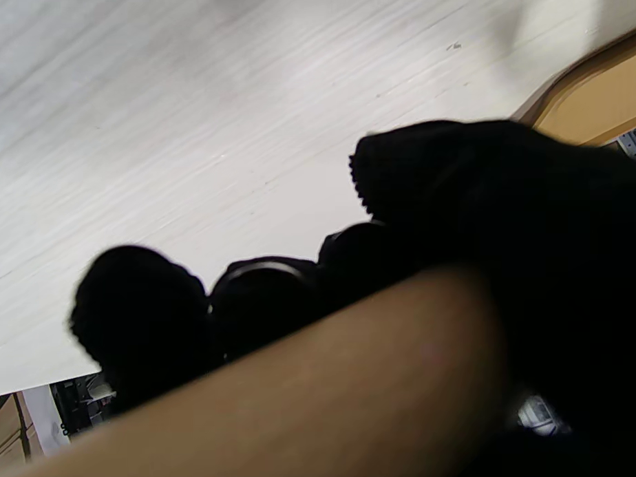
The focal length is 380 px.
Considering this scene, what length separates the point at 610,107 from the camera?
343 millimetres

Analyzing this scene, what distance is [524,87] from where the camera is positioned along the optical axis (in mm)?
253

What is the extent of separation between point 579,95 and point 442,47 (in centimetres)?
18.0

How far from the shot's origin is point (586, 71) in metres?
0.256

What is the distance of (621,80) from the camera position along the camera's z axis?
0.300 metres

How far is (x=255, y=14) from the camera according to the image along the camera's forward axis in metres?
0.122

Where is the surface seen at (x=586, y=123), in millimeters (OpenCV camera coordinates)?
(242, -104, 357)

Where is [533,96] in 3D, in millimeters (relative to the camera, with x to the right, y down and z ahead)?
(147, -98, 269)

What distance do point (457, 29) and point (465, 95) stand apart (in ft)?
0.219

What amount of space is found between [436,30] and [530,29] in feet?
0.208

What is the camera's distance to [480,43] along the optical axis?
189 mm

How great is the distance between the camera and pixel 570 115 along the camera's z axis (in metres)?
0.325

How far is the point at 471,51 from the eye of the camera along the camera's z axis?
0.631 ft

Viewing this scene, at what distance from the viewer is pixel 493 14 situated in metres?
0.173

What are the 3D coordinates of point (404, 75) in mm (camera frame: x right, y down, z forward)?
(42, -81, 190)

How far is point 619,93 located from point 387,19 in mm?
275

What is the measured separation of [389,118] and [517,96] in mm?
101
